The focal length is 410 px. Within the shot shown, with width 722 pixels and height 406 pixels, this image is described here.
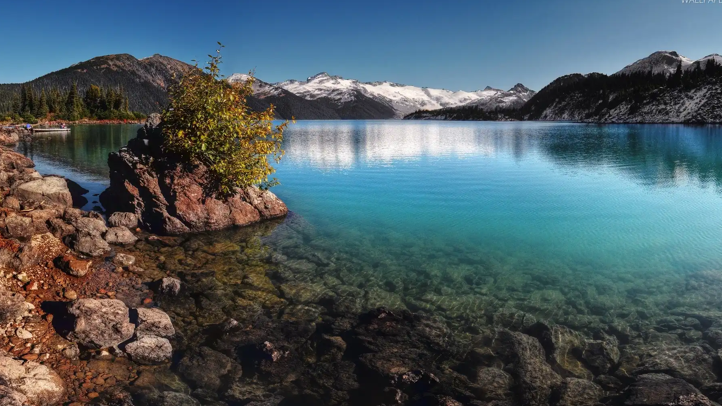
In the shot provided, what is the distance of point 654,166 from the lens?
49.9 metres

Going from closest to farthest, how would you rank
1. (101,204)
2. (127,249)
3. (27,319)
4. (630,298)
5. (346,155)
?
1. (27,319)
2. (630,298)
3. (127,249)
4. (101,204)
5. (346,155)

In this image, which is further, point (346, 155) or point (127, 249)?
point (346, 155)

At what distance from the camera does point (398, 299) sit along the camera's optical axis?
14.6 m

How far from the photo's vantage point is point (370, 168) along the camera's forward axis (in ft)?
162

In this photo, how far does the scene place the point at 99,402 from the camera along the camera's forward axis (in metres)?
8.68

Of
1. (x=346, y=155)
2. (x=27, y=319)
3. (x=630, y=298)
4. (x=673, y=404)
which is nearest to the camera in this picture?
(x=673, y=404)

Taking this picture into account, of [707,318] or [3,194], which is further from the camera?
[3,194]

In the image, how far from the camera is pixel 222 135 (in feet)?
74.8

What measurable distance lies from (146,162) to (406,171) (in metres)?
29.7

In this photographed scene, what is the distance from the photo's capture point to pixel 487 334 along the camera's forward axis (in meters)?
12.4

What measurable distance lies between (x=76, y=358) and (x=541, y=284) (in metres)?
15.2

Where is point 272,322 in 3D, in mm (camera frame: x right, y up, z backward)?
(-2743, -3714, -12802)

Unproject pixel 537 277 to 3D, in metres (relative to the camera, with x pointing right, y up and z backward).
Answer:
(7.09, -2.99, -16.56)

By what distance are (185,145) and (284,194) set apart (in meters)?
12.4

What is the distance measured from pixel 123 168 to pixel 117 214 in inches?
116

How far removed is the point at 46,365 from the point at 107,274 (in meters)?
5.96

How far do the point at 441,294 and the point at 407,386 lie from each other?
17.7 feet

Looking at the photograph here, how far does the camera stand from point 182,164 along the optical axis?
22.2 meters

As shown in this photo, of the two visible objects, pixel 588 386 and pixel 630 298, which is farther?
pixel 630 298

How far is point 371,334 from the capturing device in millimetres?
12111

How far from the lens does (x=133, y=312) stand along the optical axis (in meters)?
12.7

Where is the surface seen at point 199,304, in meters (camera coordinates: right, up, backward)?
(-5.42, -3.41, -13.84)
